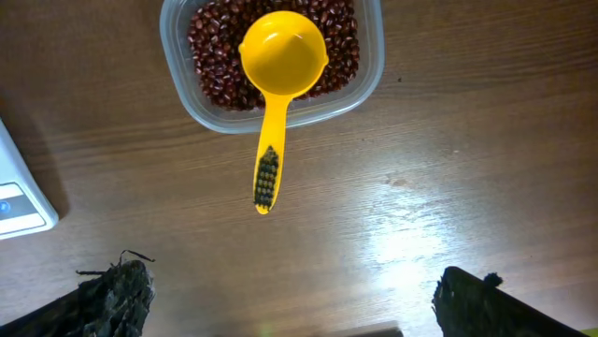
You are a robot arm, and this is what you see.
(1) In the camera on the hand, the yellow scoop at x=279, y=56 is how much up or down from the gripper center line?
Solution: up by 0.05 metres
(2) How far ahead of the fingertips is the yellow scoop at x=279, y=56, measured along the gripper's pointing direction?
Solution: roughly 0.18 metres
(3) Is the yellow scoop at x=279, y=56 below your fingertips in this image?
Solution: no
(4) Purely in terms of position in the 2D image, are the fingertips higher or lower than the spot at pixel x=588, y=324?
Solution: higher
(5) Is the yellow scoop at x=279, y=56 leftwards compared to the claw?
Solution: yes
